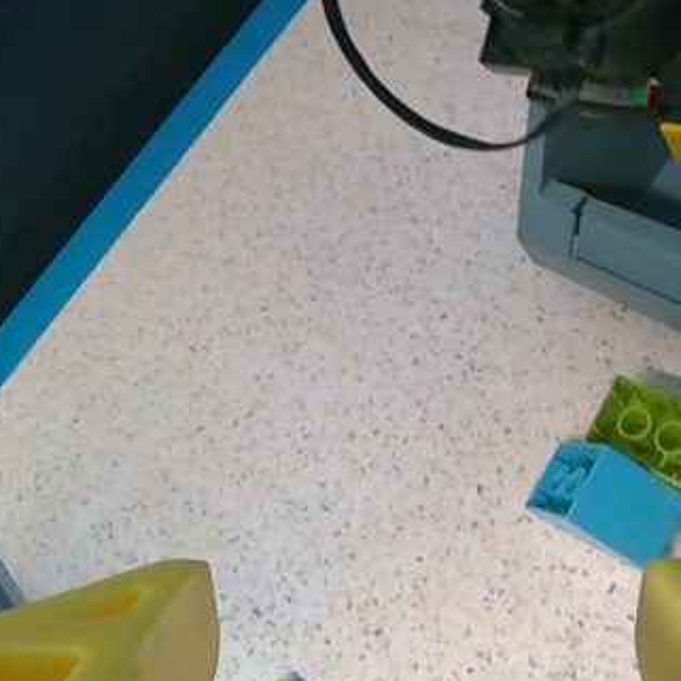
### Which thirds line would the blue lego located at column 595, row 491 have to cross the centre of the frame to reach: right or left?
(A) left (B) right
A

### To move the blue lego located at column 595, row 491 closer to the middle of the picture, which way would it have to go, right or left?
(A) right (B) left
B

